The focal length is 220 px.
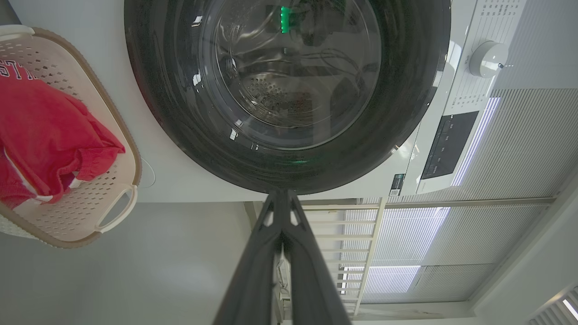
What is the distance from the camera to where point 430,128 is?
421 millimetres

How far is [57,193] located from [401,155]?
0.607m

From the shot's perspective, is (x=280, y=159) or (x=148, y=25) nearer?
(x=148, y=25)

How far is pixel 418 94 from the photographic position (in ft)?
1.127

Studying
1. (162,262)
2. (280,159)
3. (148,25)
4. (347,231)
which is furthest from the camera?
(347,231)

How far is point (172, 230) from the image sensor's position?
0.771 meters

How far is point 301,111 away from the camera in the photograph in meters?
0.433

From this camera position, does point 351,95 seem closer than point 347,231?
Yes

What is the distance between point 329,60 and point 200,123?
0.252m

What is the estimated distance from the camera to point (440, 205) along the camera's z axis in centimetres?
172.5

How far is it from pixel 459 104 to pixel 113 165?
67.5 cm

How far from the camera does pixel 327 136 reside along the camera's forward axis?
16.63 inches

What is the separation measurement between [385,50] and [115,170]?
0.536 m

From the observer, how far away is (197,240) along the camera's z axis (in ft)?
3.104

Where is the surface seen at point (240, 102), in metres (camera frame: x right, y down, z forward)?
(-0.095, -0.117, 0.434)

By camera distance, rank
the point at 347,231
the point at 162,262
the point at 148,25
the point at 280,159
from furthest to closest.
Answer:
the point at 347,231 → the point at 162,262 → the point at 280,159 → the point at 148,25

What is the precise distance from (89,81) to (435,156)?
66.2cm

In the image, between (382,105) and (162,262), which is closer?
(382,105)

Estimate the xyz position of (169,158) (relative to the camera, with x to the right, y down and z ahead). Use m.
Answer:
(-0.258, -0.008, 0.475)

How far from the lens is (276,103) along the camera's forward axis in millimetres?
434

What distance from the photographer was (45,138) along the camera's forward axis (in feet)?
1.011

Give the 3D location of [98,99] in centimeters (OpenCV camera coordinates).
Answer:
(-33.4, -11.1, 37.5)

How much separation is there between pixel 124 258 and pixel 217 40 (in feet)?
1.874
